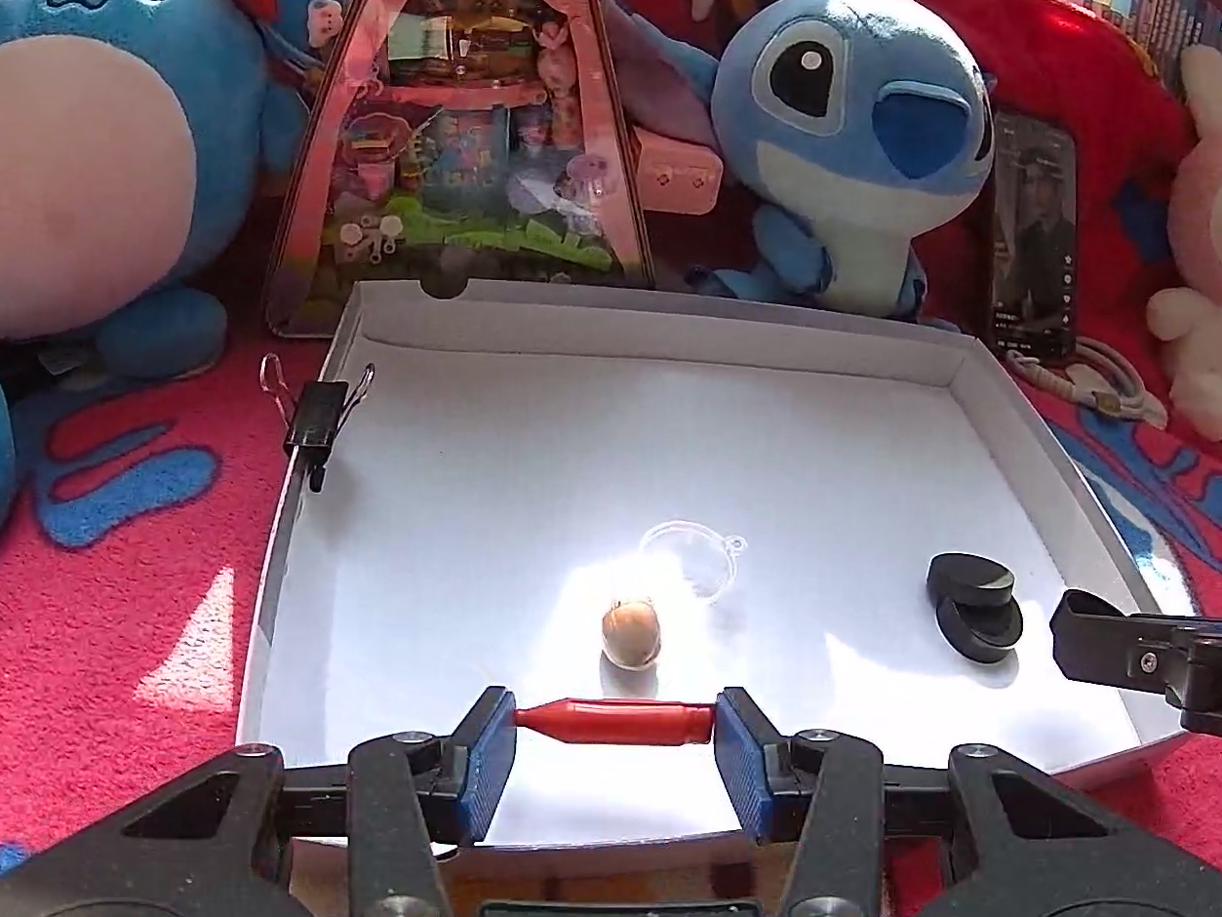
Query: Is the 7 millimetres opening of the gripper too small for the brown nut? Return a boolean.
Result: true
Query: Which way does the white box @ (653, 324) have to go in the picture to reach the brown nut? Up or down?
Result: down
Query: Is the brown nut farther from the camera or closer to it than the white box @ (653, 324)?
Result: closer
